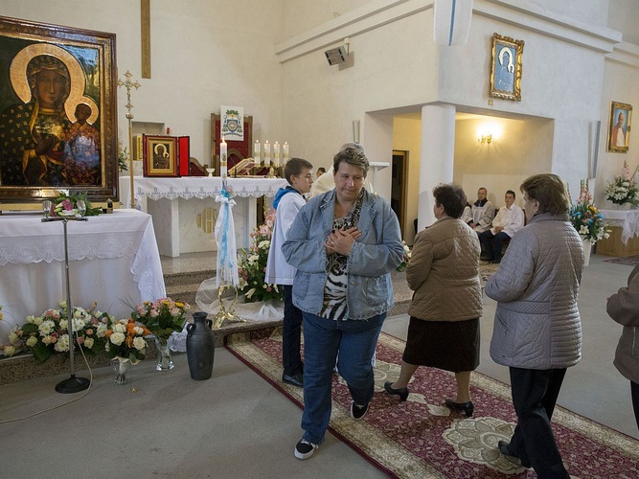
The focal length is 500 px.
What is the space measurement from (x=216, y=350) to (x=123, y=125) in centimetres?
641

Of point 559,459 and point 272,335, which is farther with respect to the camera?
point 272,335

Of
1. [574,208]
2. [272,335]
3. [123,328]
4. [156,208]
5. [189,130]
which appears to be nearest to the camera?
[123,328]

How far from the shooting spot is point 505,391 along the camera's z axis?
12.4 feet

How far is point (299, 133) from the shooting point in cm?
1072

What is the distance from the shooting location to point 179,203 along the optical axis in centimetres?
690

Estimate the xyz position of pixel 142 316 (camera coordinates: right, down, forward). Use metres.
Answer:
(-1.42, 0.62, 4.04)

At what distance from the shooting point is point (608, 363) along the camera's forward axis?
4.48 meters

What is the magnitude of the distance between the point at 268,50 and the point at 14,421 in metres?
9.47

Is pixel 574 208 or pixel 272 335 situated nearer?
pixel 272 335

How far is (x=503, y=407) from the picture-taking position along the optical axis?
3.48 m

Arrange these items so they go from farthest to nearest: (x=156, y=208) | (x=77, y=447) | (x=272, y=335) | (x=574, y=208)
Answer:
(x=574, y=208) → (x=156, y=208) → (x=272, y=335) → (x=77, y=447)

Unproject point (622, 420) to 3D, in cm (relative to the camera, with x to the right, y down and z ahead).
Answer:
(206, 123, 339)

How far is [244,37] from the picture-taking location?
10.7m

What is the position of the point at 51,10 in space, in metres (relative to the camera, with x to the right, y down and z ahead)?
(-4.62, -3.95, 8.70)

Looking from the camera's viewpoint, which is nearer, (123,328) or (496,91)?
(123,328)

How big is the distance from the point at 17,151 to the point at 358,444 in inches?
148

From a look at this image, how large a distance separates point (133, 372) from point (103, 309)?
0.65 m

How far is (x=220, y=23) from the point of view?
10323 mm

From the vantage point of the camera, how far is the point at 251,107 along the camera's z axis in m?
10.9

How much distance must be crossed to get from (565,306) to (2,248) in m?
3.91

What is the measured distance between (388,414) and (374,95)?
6304mm

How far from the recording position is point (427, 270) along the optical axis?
10.3 feet
